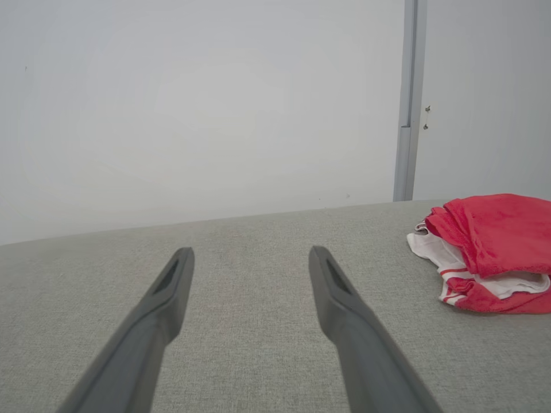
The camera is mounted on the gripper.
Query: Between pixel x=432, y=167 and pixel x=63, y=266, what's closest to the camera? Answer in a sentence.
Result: Comparing pixel x=432, y=167 with pixel x=63, y=266, the nearer to the camera is pixel x=63, y=266.
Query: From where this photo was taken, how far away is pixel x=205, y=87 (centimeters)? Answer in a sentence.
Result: Pixel x=205, y=87 appears at a camera distance of 58.0 cm.
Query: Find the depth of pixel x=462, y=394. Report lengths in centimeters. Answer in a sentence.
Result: Pixel x=462, y=394 is at a depth of 20.4 cm.
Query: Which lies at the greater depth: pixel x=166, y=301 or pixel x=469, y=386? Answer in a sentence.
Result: Between pixel x=166, y=301 and pixel x=469, y=386, the more distant from the lens is pixel x=469, y=386.
